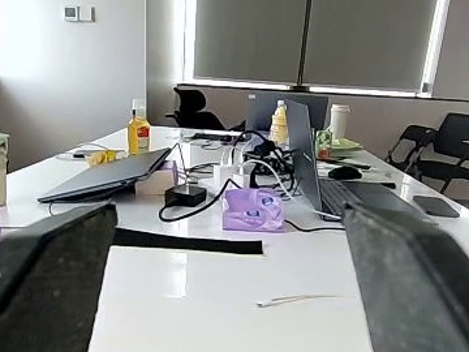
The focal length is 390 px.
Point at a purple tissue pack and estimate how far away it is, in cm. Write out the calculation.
Pixel: (249, 210)
Edges: (223, 210), (283, 210)
Size in pixels = 283 − 223 = 60 px
Physical size ≈ 11.3 cm
Distance = focal length × physical size / size in pixels = 390 × 11.3 / 60 = 73.5 cm
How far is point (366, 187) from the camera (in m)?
1.078
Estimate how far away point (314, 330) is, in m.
0.458
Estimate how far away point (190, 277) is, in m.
0.561
